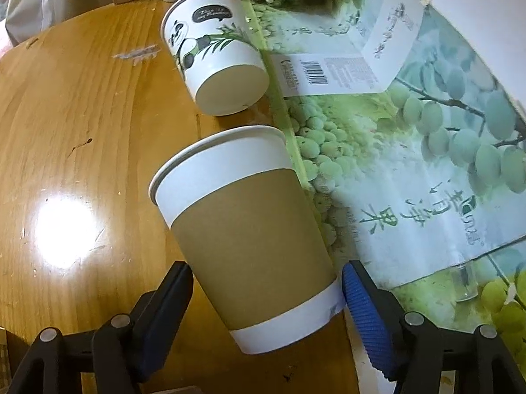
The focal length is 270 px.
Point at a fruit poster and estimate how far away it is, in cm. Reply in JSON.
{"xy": [441, 130], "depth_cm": 16.0}
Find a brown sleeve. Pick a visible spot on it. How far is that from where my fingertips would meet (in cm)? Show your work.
Where the fingertips would meet: at (270, 269), depth ≈ 12.9 cm
Brown sleeve: at (247, 236), depth ≈ 9.4 cm
Forward = object depth − fingertip depth = 9.4 − 12.9 = -3.5 cm
Right of the fingertips ≈ -0.9 cm
Down from the fingertips ≈ -2.2 cm
Total distance = √(forward² + right² + down²) = √((-3.5)² + (-0.9)² + (-2.2)²) = 4.2 cm
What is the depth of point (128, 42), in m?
0.238
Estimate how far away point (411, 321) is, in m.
0.070
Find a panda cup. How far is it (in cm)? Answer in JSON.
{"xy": [216, 55], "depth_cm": 14.9}
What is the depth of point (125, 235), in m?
0.153
